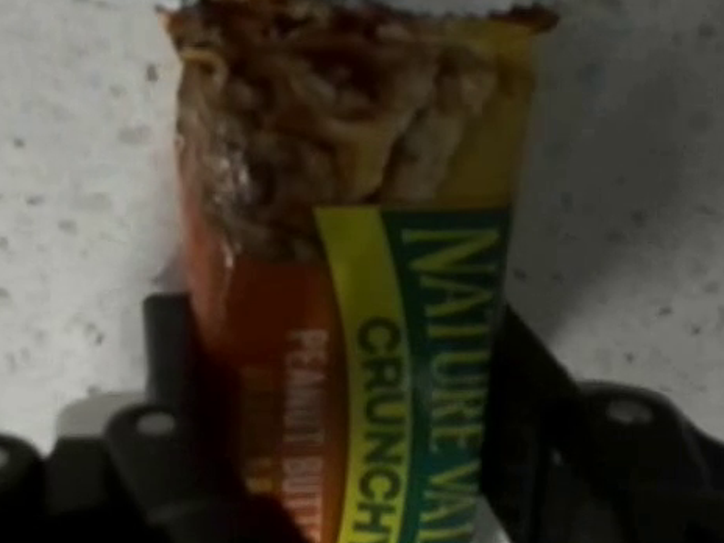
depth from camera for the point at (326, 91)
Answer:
That's 133 mm.
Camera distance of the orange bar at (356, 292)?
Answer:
Close to 141 mm.
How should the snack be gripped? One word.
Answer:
Gently
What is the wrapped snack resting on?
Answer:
It is on a pale, speckled surface.
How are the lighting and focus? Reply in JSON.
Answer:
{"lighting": "dim", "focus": "blurry"}
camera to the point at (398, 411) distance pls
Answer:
Somewhere near 147 mm.
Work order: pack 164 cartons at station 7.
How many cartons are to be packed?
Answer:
164 cartons
